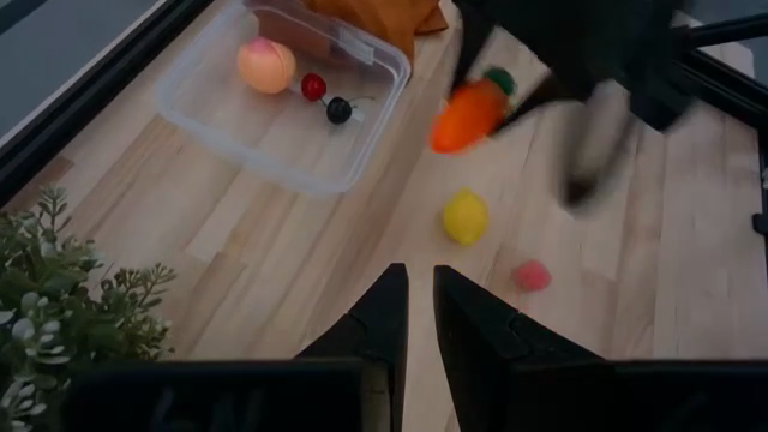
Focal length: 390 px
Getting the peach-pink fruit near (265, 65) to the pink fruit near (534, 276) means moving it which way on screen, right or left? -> Right
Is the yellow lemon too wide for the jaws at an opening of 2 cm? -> Yes
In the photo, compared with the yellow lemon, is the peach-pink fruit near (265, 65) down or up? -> Up
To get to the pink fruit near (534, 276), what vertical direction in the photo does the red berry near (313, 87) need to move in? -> Down
